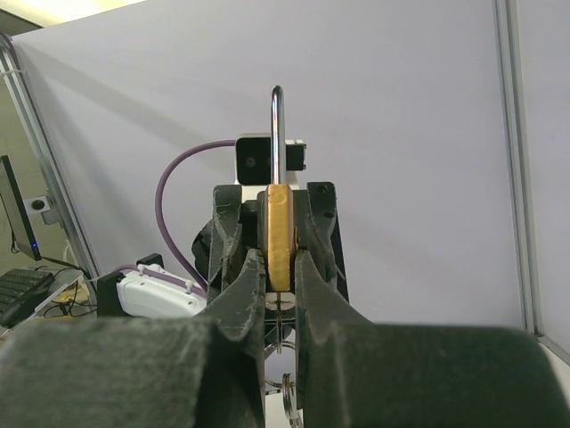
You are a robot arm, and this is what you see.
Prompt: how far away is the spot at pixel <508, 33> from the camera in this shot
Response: 69.9 centimetres

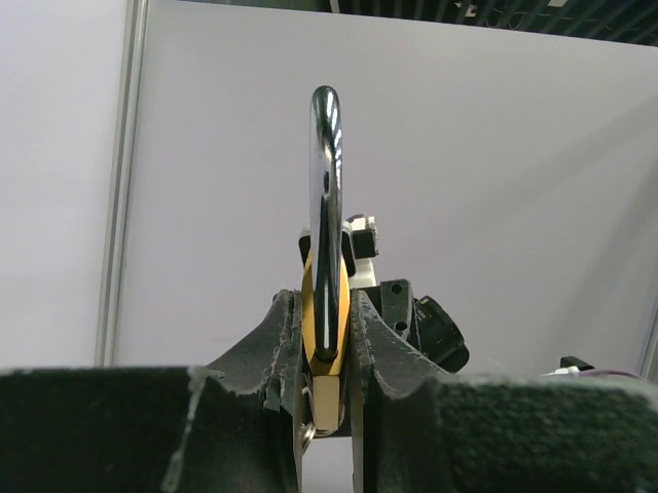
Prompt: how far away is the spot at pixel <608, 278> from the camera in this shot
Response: 69.6 centimetres

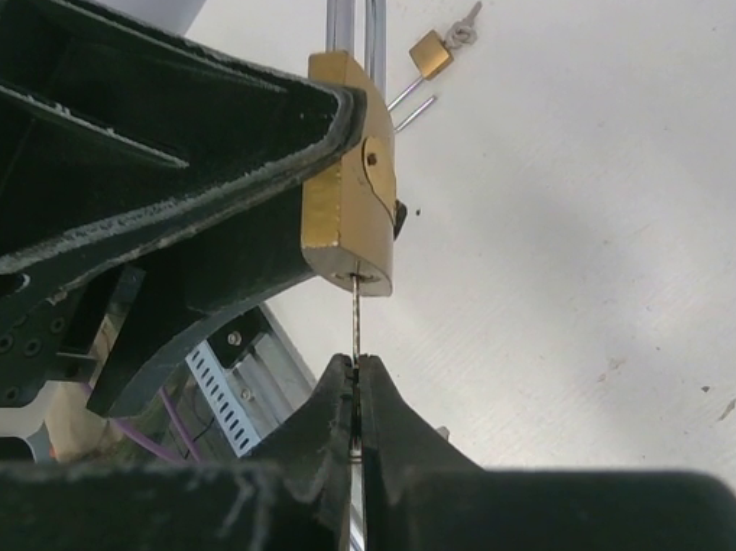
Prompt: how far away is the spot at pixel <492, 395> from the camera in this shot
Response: 41.5 centimetres

